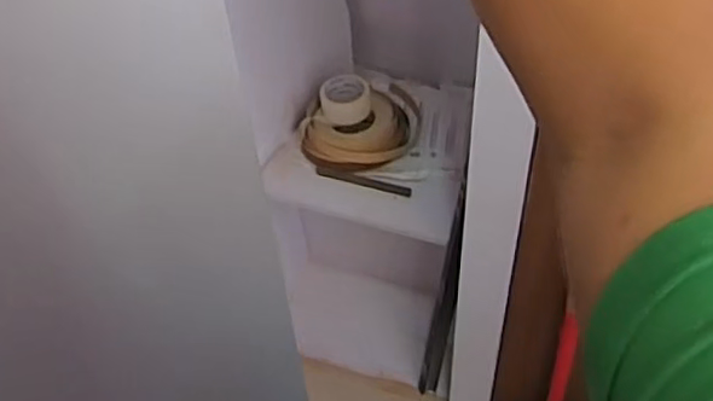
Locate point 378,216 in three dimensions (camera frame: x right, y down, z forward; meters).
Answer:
(0.043, 0.032, 1.414)

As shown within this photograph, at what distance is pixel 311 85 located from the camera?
143.4 centimetres

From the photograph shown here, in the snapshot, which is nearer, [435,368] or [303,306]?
[435,368]

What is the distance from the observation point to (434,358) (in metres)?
1.504

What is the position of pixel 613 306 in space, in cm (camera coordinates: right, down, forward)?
(8.9, 3.7, 25.1)

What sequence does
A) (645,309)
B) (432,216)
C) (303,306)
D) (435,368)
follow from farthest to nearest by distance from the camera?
(303,306) → (435,368) → (432,216) → (645,309)

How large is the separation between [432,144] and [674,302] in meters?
1.219

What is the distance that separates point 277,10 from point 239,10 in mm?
72

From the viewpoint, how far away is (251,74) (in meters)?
1.372

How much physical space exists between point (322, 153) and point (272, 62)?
7.90 inches

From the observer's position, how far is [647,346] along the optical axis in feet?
0.786

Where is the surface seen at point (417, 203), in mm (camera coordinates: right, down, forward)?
(116, 6, 1391)

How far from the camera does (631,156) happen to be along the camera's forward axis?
26.4 cm

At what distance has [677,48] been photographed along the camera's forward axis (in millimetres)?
252

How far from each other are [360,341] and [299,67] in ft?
2.133

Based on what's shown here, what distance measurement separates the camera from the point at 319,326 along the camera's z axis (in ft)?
5.621

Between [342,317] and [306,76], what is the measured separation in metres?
0.583

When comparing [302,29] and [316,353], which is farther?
[316,353]

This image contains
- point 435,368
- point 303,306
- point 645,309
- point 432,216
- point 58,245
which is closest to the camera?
point 645,309

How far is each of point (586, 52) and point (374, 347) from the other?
1440 mm

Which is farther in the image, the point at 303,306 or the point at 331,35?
the point at 303,306

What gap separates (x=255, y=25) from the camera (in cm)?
134.1

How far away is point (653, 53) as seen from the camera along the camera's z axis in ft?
0.835
